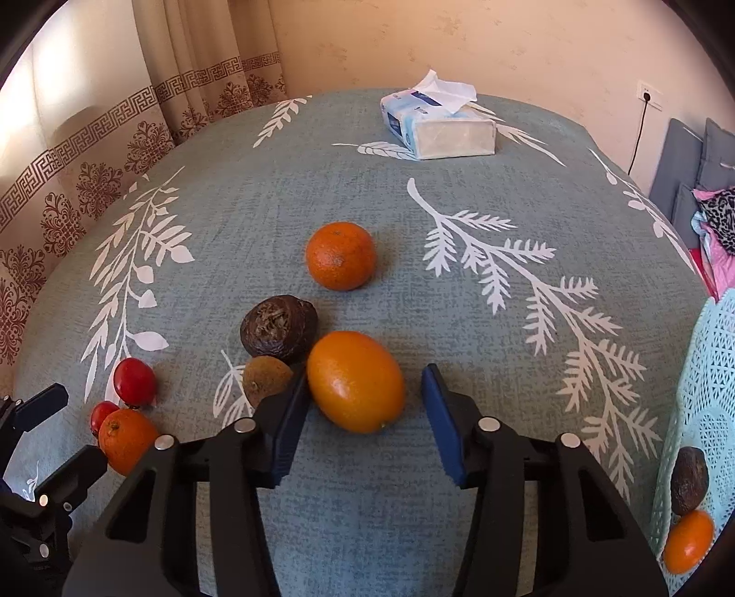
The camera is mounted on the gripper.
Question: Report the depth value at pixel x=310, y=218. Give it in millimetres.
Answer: 210 mm

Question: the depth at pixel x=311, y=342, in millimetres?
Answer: 139 mm

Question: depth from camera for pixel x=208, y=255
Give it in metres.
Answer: 0.202 m

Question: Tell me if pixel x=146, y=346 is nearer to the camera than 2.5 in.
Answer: no

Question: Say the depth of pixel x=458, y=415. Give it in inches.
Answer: 3.3 in

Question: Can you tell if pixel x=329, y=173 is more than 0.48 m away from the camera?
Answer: no

